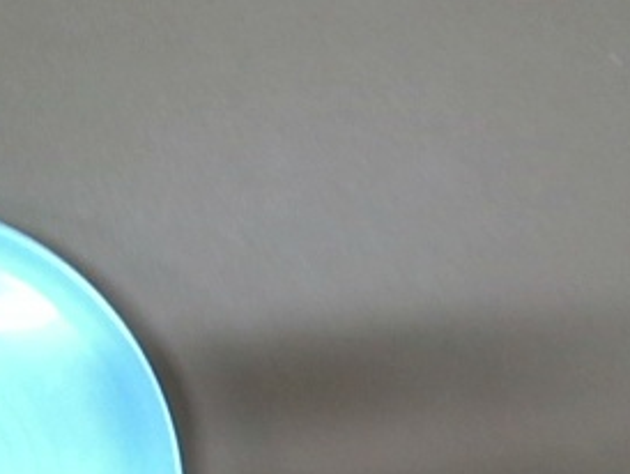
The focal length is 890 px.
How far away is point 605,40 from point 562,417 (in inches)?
4.97

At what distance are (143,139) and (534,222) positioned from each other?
0.429ft

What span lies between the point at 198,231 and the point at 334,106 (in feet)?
0.20

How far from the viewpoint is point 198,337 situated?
28.9cm

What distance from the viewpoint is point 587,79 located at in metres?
0.30

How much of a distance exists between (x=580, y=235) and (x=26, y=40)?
0.19 meters

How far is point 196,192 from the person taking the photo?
29.2 centimetres

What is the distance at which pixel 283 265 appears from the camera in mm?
291

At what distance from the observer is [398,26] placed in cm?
29.7

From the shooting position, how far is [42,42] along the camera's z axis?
0.29 m

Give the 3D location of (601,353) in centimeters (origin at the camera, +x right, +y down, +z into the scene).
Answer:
(9.5, 3.9, 29.1)

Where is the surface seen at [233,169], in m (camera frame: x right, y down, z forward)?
(-0.026, -0.022, 0.293)

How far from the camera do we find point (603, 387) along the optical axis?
0.951 ft

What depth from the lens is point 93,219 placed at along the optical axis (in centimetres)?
29.2

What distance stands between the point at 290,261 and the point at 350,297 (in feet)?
0.07

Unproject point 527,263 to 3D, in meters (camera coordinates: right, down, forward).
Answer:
(0.070, 0.009, 0.292)

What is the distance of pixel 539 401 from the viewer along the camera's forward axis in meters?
0.29

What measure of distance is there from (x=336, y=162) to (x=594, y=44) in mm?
94
